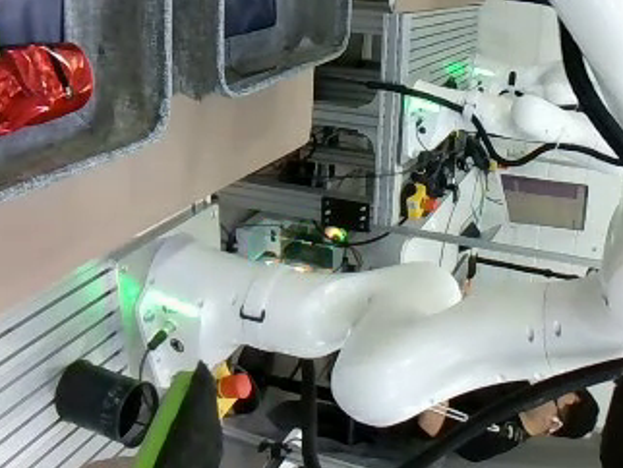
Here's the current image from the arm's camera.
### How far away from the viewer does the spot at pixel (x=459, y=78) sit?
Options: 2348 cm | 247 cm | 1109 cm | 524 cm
247 cm

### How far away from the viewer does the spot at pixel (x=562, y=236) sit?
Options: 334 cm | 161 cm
334 cm

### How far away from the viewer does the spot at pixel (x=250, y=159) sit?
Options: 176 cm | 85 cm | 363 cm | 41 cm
85 cm

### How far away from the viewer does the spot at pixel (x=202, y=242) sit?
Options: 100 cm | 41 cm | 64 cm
100 cm

